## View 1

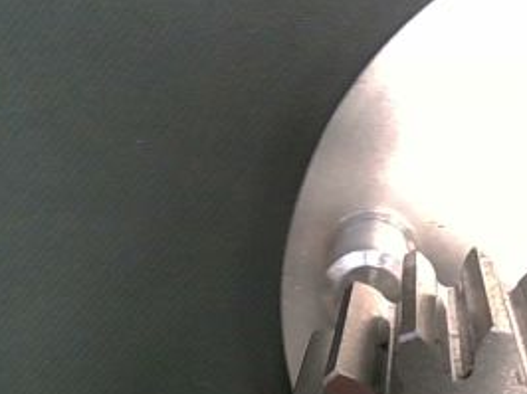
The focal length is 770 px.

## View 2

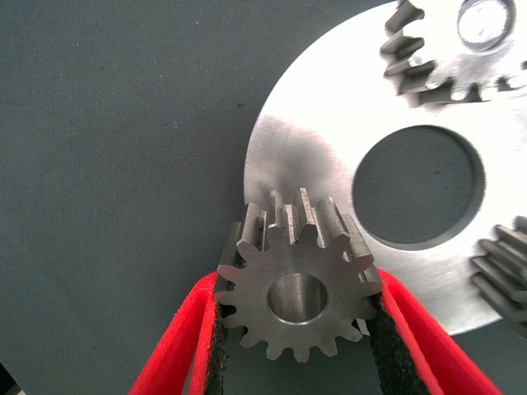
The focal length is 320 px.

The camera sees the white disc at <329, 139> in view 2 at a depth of 122 millimeters.
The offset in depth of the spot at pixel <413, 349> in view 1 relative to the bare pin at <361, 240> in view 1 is -56 millimeters.
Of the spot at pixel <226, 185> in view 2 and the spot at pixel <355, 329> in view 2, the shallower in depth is the spot at pixel <355, 329> in view 2.
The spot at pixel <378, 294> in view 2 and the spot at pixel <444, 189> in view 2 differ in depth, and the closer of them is the spot at pixel <378, 294> in view 2.
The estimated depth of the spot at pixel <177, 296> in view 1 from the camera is 148 millimeters.
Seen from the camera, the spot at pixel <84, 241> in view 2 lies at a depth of 152 millimeters.
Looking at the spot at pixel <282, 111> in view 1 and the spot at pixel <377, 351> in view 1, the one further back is the spot at pixel <282, 111> in view 1.
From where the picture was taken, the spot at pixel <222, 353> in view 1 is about 149 millimeters away.
